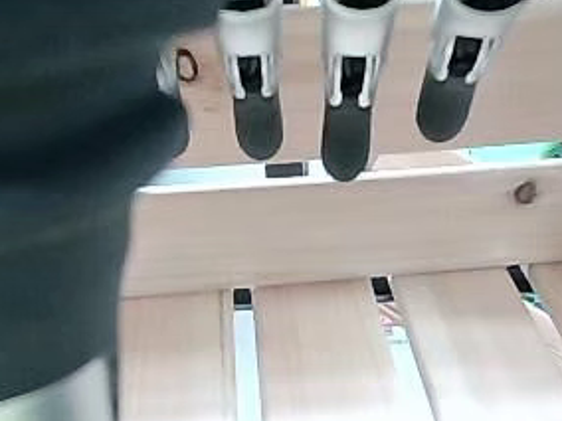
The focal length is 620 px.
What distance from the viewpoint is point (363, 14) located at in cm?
15.1

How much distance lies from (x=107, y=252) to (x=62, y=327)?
0.011m

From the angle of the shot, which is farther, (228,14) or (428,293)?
(428,293)

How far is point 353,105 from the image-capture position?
18.8 centimetres

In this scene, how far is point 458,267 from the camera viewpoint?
34.7cm

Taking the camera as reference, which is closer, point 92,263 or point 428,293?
point 92,263

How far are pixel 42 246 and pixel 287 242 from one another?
0.880ft

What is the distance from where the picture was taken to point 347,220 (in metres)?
0.325

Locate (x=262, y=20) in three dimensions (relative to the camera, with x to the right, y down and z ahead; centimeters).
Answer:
(-0.5, -4.6, 16.1)

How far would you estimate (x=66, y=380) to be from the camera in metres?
0.076

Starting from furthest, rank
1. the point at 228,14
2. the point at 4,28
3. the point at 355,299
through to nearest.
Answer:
the point at 355,299 → the point at 228,14 → the point at 4,28

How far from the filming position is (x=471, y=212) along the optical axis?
0.330m

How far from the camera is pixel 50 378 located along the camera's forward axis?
0.244 feet

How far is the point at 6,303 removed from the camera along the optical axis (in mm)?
65

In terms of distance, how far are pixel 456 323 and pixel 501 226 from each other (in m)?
0.059

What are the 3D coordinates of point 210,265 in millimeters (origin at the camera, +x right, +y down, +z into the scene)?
(-38, 30, 331)

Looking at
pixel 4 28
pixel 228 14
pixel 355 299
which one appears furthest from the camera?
pixel 355 299

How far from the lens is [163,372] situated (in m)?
0.297

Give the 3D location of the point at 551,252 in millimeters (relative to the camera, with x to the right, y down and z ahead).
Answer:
(149, 24, 348)

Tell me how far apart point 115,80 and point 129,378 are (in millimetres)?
258

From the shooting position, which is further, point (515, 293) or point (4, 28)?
point (515, 293)

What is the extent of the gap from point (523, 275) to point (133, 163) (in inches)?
12.67
